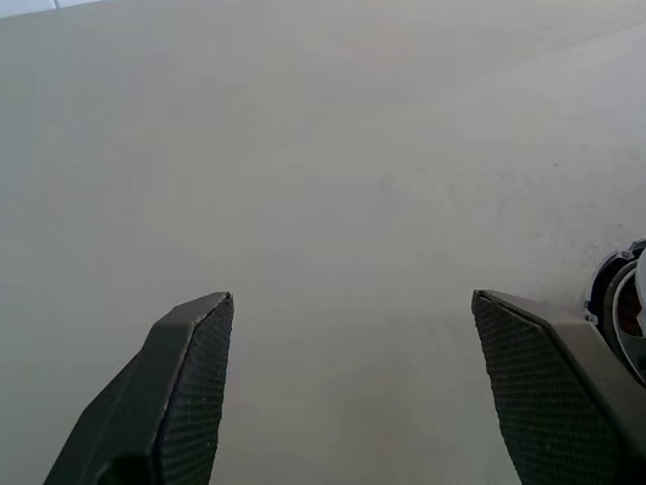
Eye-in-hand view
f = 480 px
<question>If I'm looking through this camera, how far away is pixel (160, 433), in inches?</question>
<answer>2.3 inches</answer>
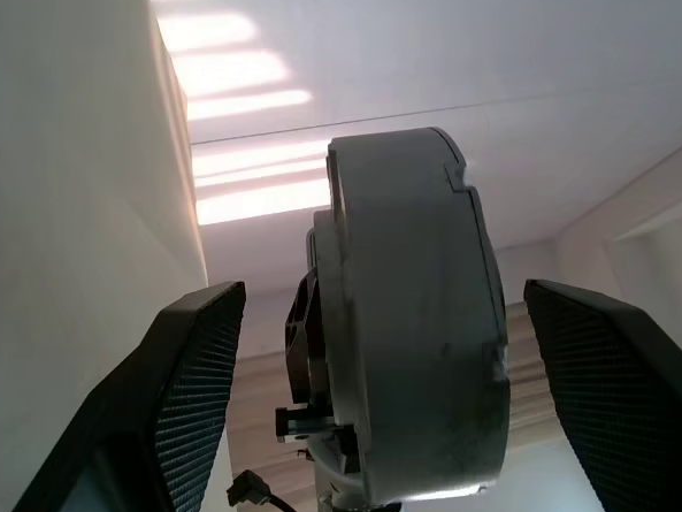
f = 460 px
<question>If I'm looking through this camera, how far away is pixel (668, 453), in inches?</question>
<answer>2.5 inches</answer>
